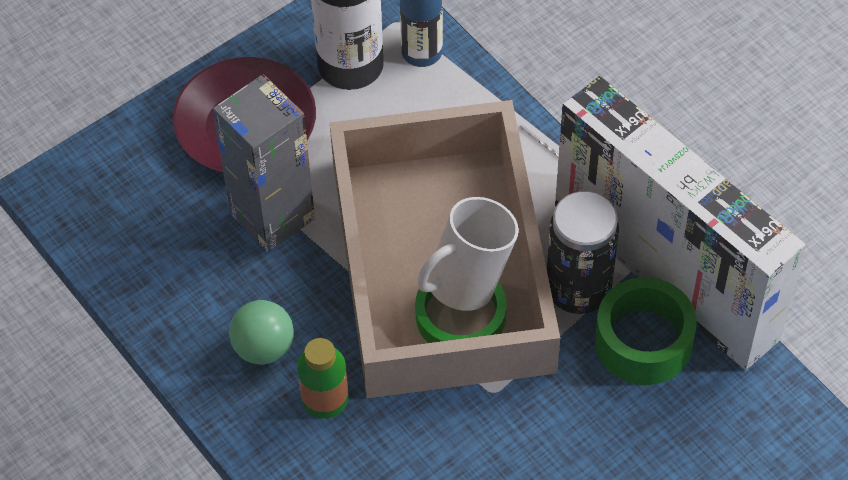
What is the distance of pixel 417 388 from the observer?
2.145m

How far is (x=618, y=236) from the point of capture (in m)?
2.196

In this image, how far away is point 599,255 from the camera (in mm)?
2097

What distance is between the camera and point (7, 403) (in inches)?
119.41

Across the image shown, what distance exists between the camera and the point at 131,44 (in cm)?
338.1

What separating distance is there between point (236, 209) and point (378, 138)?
17.2cm

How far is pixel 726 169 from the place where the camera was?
10.615 feet

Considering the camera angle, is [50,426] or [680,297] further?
[50,426]

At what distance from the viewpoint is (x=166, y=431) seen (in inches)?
118.32

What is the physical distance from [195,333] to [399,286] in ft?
0.728

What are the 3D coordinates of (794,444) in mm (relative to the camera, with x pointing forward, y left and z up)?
(2114, -377, -208)

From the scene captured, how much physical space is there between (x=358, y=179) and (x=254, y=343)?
0.855 feet

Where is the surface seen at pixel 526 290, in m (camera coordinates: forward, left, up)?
(2.211, -0.109, -0.054)

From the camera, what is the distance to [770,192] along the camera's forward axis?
3.212 metres

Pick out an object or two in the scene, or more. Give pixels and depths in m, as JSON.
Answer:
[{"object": "bottle", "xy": [322, 379], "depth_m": 2.074}, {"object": "box", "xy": [681, 220], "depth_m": 2.065}]

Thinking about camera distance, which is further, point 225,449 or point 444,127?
point 444,127

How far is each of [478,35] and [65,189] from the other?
4.018 feet

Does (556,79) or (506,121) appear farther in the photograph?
(556,79)
